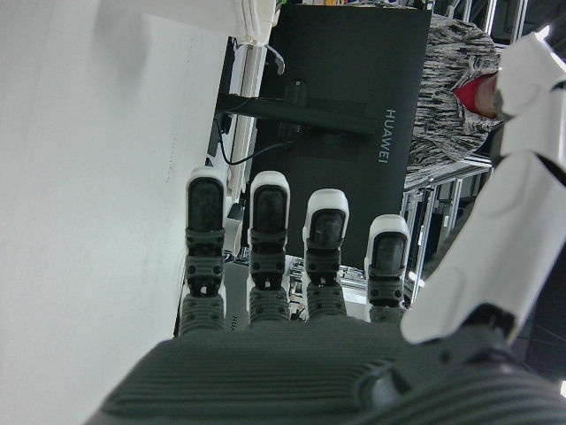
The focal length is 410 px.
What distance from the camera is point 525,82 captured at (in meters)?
0.095

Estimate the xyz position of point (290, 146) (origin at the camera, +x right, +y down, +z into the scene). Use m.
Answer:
(0.013, -0.138, 0.823)

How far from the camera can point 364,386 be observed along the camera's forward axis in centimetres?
7.8

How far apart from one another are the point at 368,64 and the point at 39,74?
0.648 meters

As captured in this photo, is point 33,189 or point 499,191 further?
point 33,189

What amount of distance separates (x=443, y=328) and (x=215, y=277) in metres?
0.117

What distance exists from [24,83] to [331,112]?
0.592 metres

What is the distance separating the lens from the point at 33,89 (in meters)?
0.253

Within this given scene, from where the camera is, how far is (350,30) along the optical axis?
79.7 cm

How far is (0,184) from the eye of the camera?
241 mm

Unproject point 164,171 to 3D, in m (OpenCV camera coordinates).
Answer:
(-0.141, -0.052, 0.481)

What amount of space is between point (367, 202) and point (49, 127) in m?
0.608

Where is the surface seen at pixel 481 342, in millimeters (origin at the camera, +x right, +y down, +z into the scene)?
(35, 23, 73)

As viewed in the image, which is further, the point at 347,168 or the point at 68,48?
the point at 347,168

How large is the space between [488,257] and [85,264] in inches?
13.46

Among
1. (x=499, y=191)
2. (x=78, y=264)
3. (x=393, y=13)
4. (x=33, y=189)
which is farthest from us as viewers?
(x=393, y=13)

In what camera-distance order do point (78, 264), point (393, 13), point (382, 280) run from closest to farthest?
1. point (382, 280)
2. point (78, 264)
3. point (393, 13)

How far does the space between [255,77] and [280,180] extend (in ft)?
2.697

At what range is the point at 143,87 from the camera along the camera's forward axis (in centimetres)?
39.5

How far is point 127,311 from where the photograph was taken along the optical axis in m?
0.450

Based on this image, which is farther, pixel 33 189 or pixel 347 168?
pixel 347 168

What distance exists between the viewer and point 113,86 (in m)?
0.342

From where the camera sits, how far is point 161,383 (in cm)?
8.3
